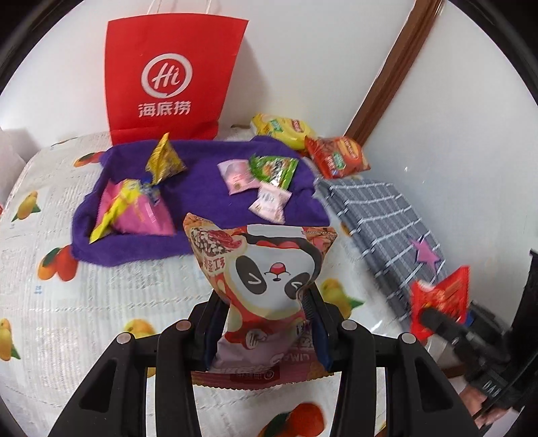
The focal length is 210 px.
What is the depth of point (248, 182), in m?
0.323
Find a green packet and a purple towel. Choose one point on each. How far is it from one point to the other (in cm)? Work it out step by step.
Green packet: pixel (274, 170), depth ≈ 33.0 cm
Purple towel: pixel (202, 198), depth ≈ 29.5 cm
Offset across the image ≈ 12.1 cm
Depth offset = 33.0 - 29.5 = 3.5 cm
Distance = √(offset across the image² + depth offset²) = √(12.1² + 3.5²) = 12.6 cm
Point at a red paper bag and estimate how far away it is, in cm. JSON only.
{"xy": [168, 77], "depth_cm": 23.8}
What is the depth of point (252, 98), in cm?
43.9
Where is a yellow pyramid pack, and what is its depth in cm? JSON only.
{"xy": [165, 161], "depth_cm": 24.9}
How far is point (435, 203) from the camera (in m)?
0.422
